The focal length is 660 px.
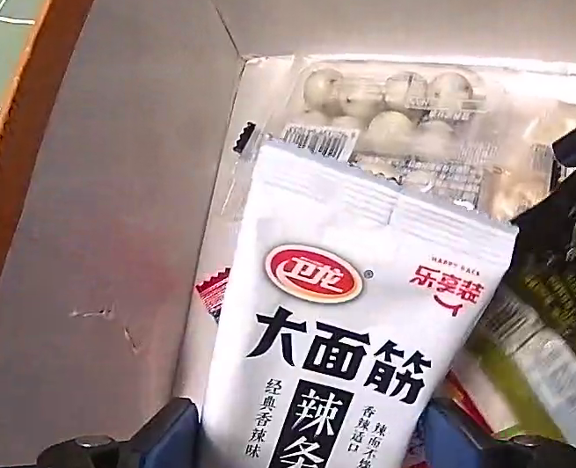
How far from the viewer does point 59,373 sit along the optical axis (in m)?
0.150

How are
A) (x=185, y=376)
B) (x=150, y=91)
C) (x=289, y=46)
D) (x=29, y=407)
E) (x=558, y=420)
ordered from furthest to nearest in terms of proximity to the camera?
(x=289, y=46) > (x=185, y=376) > (x=150, y=91) > (x=558, y=420) > (x=29, y=407)

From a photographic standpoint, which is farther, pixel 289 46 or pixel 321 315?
pixel 289 46

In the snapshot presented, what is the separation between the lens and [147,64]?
0.182 m

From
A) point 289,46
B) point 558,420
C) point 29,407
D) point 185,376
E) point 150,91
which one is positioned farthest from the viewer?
point 289,46

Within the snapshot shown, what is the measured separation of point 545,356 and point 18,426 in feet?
0.437

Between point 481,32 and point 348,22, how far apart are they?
0.049 m

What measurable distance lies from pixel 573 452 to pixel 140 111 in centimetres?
14.1

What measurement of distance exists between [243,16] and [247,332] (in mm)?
138

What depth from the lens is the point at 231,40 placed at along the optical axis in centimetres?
24.0

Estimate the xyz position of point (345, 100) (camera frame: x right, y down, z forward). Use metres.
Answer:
(0.020, -0.047, 0.230)

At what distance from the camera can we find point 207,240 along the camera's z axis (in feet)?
0.751

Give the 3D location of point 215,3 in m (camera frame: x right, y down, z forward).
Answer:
(-0.025, -0.080, 0.220)

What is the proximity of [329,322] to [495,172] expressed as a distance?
83 millimetres

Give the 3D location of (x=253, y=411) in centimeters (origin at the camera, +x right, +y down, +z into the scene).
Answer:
(-0.8, 4.1, 14.8)

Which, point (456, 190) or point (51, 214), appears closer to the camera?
point (51, 214)

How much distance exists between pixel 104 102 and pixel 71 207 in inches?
1.14

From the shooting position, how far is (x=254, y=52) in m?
0.253

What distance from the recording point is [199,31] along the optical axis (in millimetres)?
211

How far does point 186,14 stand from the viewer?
0.660 feet

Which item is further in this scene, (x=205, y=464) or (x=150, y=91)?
(x=150, y=91)

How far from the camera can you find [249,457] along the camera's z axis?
0.491ft

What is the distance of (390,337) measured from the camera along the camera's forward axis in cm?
14.7
